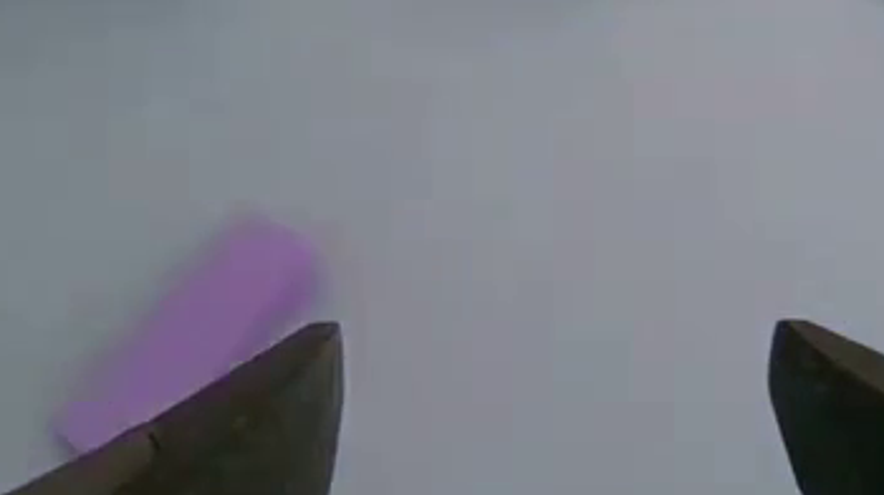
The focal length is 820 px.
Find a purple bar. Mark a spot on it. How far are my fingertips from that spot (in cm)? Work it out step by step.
Where the fingertips would meet: at (553, 355), depth ~ 10.9 cm
Purple bar: at (190, 332), depth ~ 20.6 cm
Forward = object depth - fingertip depth = 20.6 - 10.9 = 9.7 cm
Right of the fingertips ~ -8.2 cm
Down from the fingertips ~ 1.1 cm
Total distance = sqrt(forward**2 + right**2 + down**2) = sqrt(9.7**2 + (-8.2)**2 + 1.1**2) = 12.7 cm
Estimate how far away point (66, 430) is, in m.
0.186
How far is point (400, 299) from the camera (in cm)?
24.3
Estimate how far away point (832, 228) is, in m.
0.308
